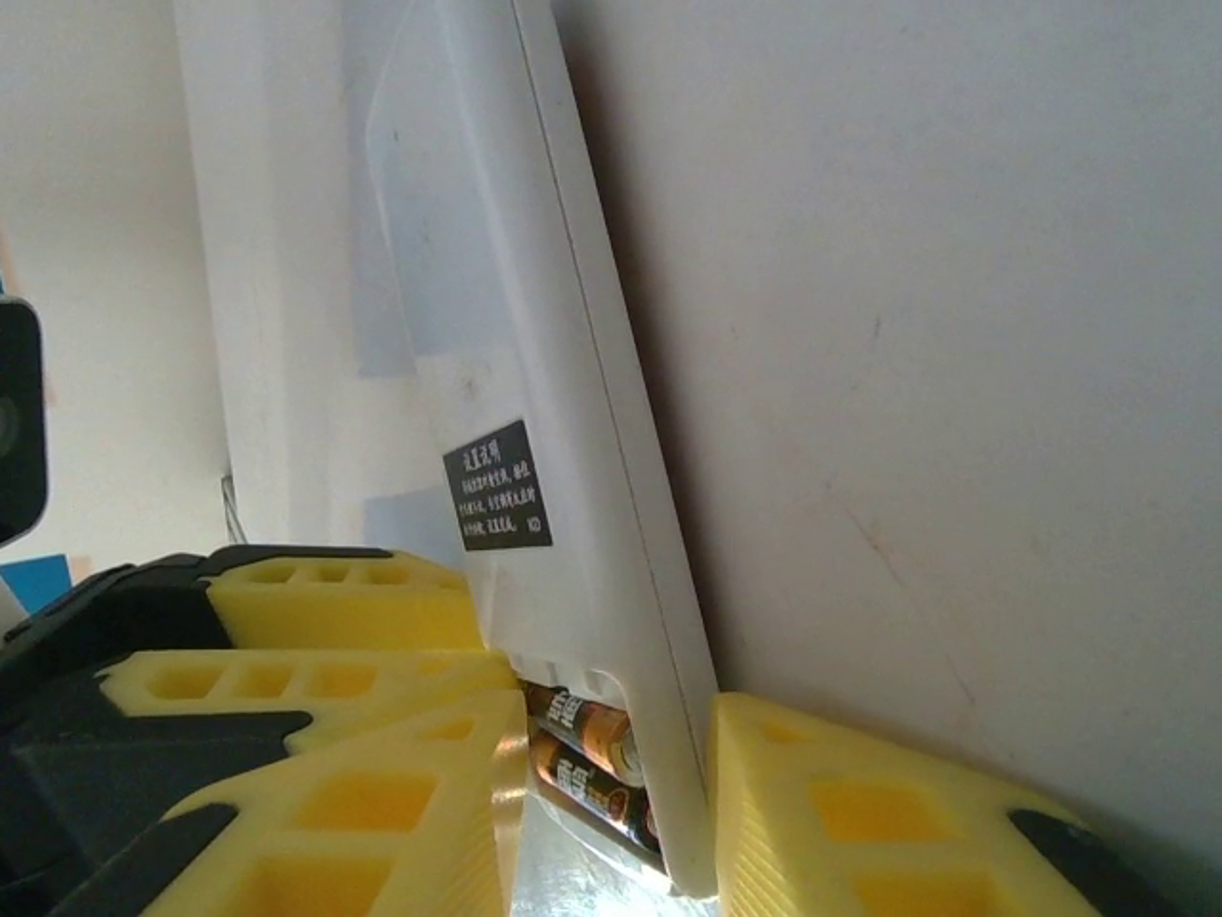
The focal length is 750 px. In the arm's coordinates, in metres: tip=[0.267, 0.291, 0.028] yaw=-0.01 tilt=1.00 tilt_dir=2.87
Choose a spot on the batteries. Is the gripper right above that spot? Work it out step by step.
Batteries: pixel (598, 751)
Going straight down, the gripper lands at: (626, 723)
Offset right in the image ≈ -0.005 m
Offset up in the image ≈ -0.007 m
Image right, in the arm's axes = (cos(yaw), sin(yaw)) = (cos(-0.01), sin(-0.01)) = (1.000, -0.010)
Image up, in the arm's axes = (-sin(yaw), cos(yaw)) = (0.010, 1.000)
Move = offset right × image right + offset up × image up = -0.005 × (1.000, -0.010) + (-0.007) × (0.010, 1.000) = (-0.005, -0.007) m
Goal = tip + move = (0.267, 0.291) + (-0.005, -0.007) = (0.262, 0.284) m
Distance to move = √((-0.005)² + (-0.007)²) = 0.009 m
Lined up (within 0.02 m)? 0.009 < 0.02, so yes
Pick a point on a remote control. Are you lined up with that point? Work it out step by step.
Remote control: pixel (505, 344)
Going straight down, the gripper lands at: (626, 723)
Offset right in the image ≈ -0.024 m
Offset up in the image ≈ 0.046 m
Image right, in the arm's axes = (cos(yaw), sin(yaw)) = (cos(-0.01), sin(-0.01)) = (1.000, -0.010)
Image up, in the arm's axes = (-sin(yaw), cos(yaw)) = (0.010, 1.000)
Move = offset right × image right + offset up × image up = -0.024 × (1.000, -0.010) + 0.046 × (0.010, 1.000) = (-0.024, 0.046) m
Goal = tip + move = (0.267, 0.291) + (-0.024, 0.046) = (0.243, 0.337) m
Distance to move = √((-0.024)² + 0.046²) = 0.052 m
Lined up (within 0.02 m)? 0.052 ≥ 0.02, so no
